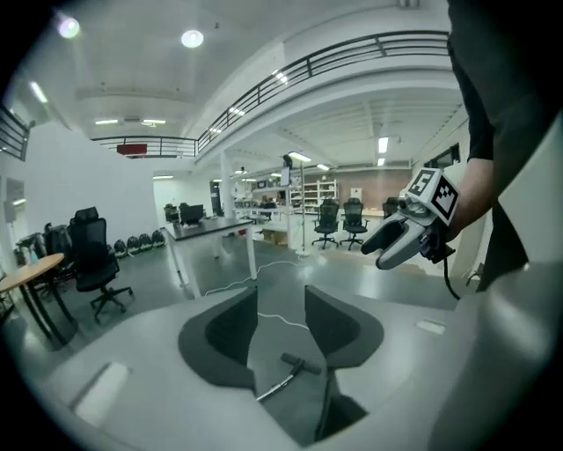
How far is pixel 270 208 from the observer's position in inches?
114.35

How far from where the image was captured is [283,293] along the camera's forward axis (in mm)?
1355

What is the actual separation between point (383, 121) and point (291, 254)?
3431 mm

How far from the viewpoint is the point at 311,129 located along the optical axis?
282.8 centimetres

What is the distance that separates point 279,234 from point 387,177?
577.3 cm

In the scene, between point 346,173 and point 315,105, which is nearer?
point 315,105

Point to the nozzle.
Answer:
(299, 361)

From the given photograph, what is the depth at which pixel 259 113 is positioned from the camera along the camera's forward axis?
2111 millimetres

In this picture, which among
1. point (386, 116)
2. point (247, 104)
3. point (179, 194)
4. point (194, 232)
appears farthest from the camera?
point (179, 194)

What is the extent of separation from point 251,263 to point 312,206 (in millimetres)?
5559

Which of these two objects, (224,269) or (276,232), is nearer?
(224,269)

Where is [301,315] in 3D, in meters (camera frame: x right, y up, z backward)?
(0.191, -0.838, -1.041)

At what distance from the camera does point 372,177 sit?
17.369ft

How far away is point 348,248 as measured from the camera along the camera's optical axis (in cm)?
288.7

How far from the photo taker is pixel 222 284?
4.931 feet

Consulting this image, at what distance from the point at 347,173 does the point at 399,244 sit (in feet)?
22.945

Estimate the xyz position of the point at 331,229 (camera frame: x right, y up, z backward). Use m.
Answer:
(1.274, -0.172, -3.179)

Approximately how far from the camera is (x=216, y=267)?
1929 millimetres
